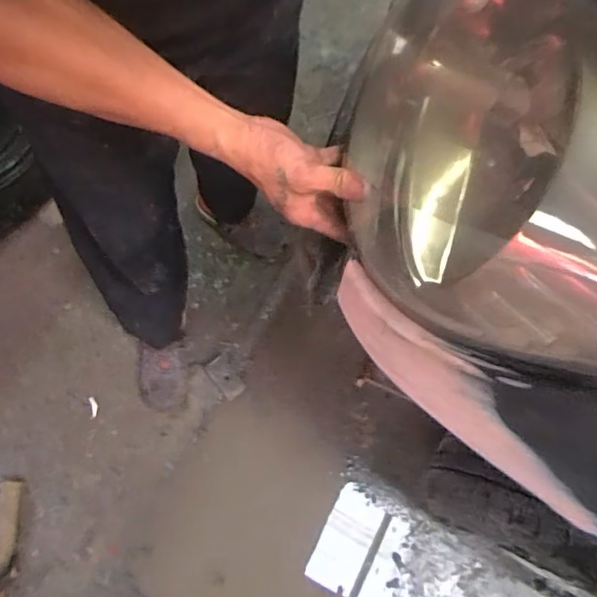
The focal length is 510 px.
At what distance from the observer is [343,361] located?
117.0 cm

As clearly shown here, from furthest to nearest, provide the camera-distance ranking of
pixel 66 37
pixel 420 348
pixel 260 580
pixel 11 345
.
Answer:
pixel 11 345
pixel 260 580
pixel 420 348
pixel 66 37

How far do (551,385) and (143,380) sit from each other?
2.885ft

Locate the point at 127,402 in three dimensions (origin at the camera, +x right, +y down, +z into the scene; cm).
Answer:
(-37.1, 22.5, 109.2)

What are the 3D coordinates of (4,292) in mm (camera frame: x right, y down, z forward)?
(-683, -14, 1144)

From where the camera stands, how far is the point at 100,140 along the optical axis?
0.547 metres

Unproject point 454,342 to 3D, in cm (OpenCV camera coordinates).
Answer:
(11.8, 3.3, 40.1)

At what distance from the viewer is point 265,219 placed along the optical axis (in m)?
1.210

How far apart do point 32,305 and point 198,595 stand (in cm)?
72.2

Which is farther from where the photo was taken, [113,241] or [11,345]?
[11,345]

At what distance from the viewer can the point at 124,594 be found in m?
0.983

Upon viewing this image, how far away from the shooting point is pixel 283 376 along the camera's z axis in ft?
3.815

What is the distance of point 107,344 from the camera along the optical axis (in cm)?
113.1

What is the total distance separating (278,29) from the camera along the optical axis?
2.080 ft

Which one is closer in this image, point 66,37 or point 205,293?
point 66,37

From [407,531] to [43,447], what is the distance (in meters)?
0.788

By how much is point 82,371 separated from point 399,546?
766mm

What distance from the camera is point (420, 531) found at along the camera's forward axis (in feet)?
3.539

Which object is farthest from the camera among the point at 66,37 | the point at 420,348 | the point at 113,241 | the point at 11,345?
the point at 11,345

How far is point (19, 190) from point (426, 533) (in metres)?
1.127

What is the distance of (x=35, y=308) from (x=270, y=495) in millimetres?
680

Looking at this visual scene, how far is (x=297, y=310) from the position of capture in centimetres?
118.9

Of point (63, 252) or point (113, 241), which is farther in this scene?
point (63, 252)
